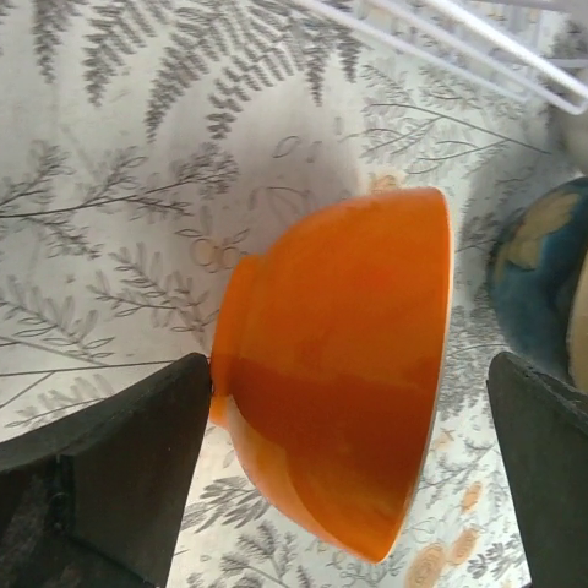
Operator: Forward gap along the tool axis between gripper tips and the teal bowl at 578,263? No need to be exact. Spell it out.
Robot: Seventy-nine millimetres.
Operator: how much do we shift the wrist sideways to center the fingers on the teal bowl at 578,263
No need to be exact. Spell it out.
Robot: One hundred one millimetres to the right.
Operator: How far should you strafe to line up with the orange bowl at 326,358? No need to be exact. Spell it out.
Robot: Five millimetres to the left.
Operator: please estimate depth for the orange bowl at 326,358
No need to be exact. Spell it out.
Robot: One hundred twenty-five millimetres.
